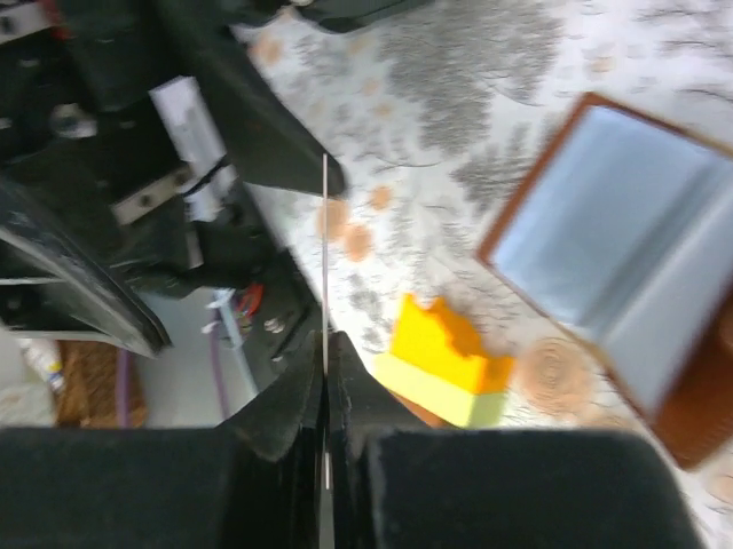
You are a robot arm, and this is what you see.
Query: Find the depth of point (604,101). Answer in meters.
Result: Close to 0.255 m.
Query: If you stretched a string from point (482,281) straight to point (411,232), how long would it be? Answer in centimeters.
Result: Roughly 6.7 cm in a straight line.
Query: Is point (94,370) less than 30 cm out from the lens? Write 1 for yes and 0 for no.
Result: 0
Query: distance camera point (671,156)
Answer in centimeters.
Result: Looks like 22.1 cm.
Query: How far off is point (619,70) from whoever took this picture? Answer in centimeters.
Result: Point (619,70) sits about 25.2 cm away.
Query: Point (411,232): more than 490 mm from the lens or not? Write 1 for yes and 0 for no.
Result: 0
